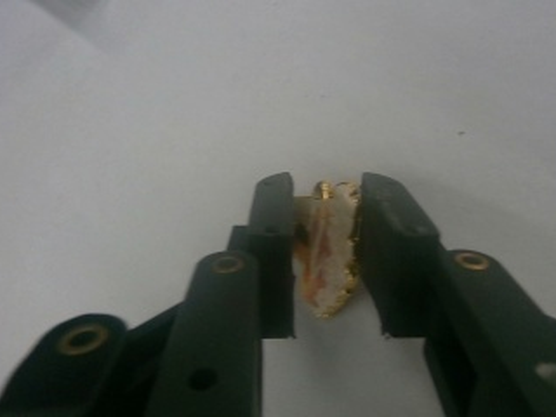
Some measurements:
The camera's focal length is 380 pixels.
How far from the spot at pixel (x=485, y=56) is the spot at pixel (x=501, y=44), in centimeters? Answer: 0.6 cm
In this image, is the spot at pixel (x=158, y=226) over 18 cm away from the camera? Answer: no
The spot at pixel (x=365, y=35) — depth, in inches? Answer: 4.8 in
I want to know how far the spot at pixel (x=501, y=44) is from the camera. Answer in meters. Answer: 0.107 m
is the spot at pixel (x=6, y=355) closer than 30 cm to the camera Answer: yes
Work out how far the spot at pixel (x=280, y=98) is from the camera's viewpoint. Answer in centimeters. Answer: 12.6 cm
